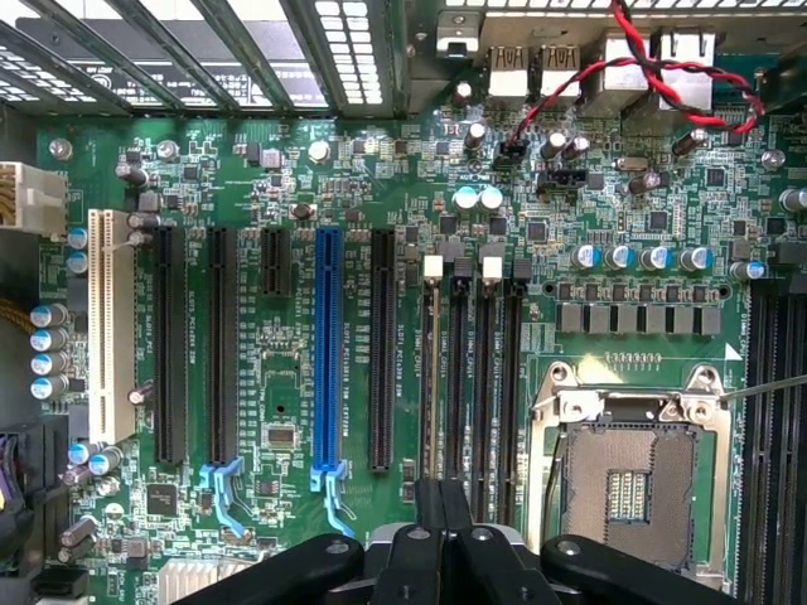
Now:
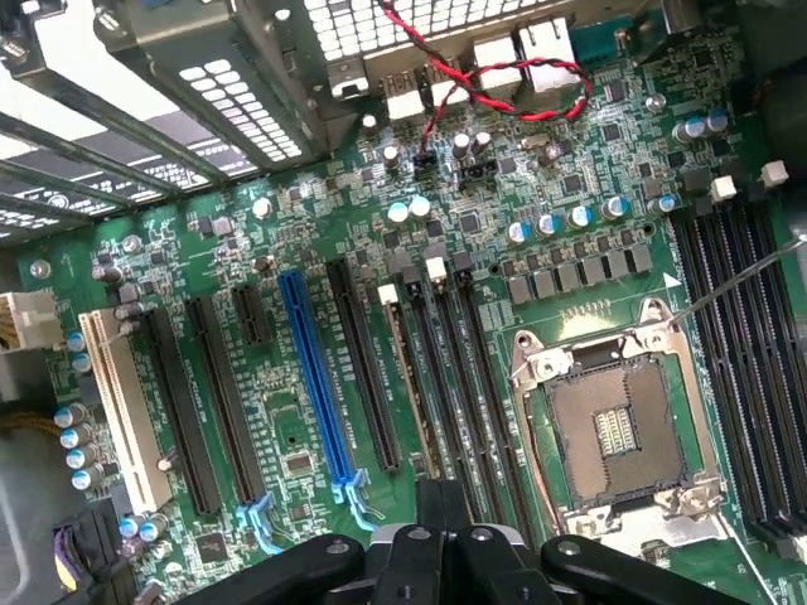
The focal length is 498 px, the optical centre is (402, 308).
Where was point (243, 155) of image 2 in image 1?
[321, 88]
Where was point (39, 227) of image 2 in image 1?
[72, 101]
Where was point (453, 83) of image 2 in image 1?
[572, 73]
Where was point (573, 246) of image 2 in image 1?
[639, 287]
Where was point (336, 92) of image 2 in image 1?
[440, 46]
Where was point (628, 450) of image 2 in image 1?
[634, 520]
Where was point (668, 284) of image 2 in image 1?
[728, 356]
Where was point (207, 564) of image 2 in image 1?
[152, 515]
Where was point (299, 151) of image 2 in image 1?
[380, 100]
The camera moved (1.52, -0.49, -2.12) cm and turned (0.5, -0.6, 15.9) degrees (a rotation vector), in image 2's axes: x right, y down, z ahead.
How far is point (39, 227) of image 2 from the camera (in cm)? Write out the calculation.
Same point in image 1: (72, 101)
Lens distortion: small
With the camera's turn undone = (72, 101) rotated by (-0.5, 0.6, -15.9) degrees = (37, 204)
Shift in y = 204 − 227 = -23 px
Pixels from centre = 204 − 308 = -104 px
Depth = (focal length × move down − pixels from centre × move ahead) ÷ shift = (498 × (-0.49) − (-104) × (-2.12)) ÷ (-23) = (-244.02 − 220.48) ÷ (-23) = -464.5 ÷ (-23) = 20.2 cm
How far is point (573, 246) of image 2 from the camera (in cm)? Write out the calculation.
Same point in image 1: (639, 287)
Lens distortion: small
With the camera's turn undone = (639, 287) rotated by (-0.5, 0.6, -15.9) degrees = (631, 226)
Shift in x = 631 − 573 = 58 px
Pixels from centre = 631 − 402 = 229 px
Depth = (focal length × move right − pixels from centre × move ahead) ÷ shift = (498 × 1.52 − 229 × (-2.12)) ÷ 58 = (756.96 − (-485.48)) ÷ 58 = 1242.44 ÷ 58 = 21.4 cm
